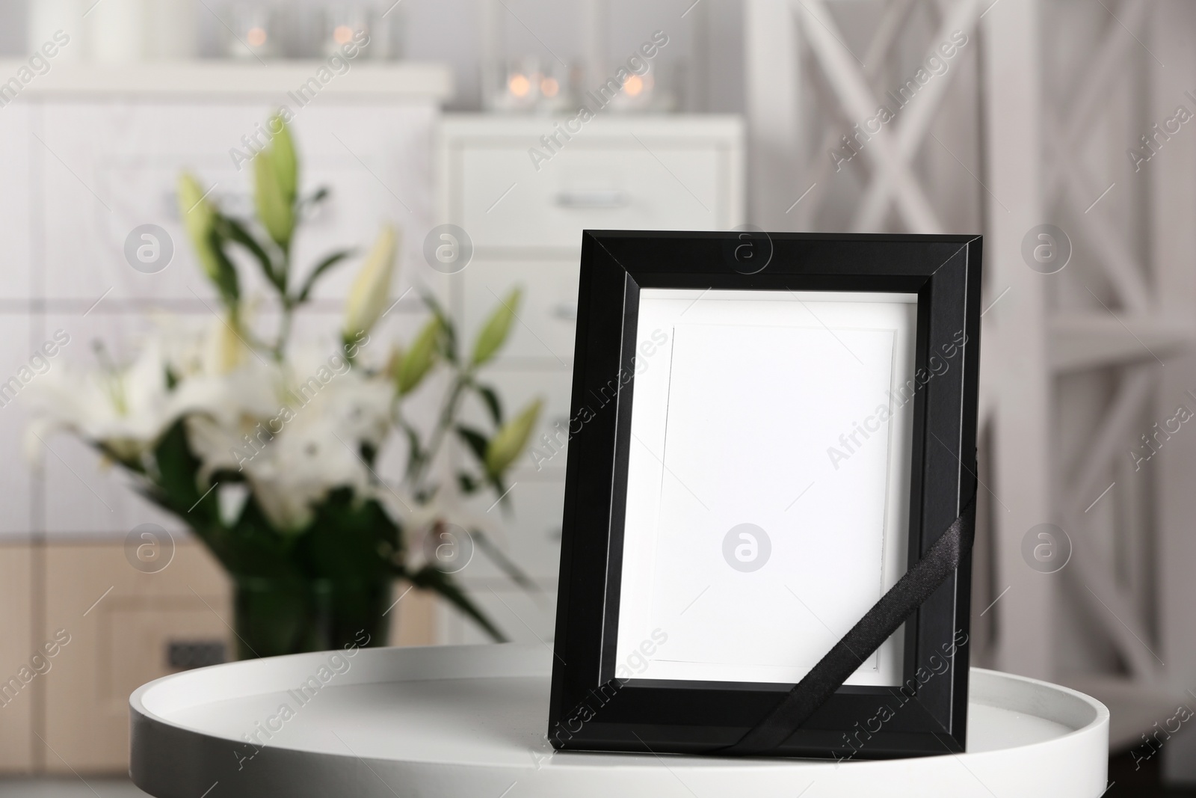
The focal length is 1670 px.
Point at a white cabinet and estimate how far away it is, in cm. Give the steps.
Position in the image: (544, 269)
Edge pixels: (476, 639), (598, 119)
Span in pixels = √((598 - 476)² + (639 - 119)²) = 534 px
True span ≈ 64.4 cm
Distance = focal length · true span / span in pixels = 1670 · 64.4 / 534 = 201.4 cm
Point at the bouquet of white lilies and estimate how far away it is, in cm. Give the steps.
Position in the image: (298, 430)
Edge pixels: (179, 185), (494, 636)
Span in pixels = √((494 - 179)² + (636 - 185)²) = 550 px
True span ≈ 41.0 cm
Distance = focal length · true span / span in pixels = 1670 · 41.0 / 550 = 124.5 cm
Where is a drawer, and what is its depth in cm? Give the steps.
Position in the image: (589, 189)
Edge pixels: (454, 199), (727, 182)
Span in pixels = √((727 - 454)² + (199 - 182)²) = 274 px
True span ≈ 33.0 cm
Distance = focal length · true span / span in pixels = 1670 · 33.0 / 274 = 201.1 cm
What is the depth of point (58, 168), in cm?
202.6
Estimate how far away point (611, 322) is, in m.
0.94
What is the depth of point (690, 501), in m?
0.94
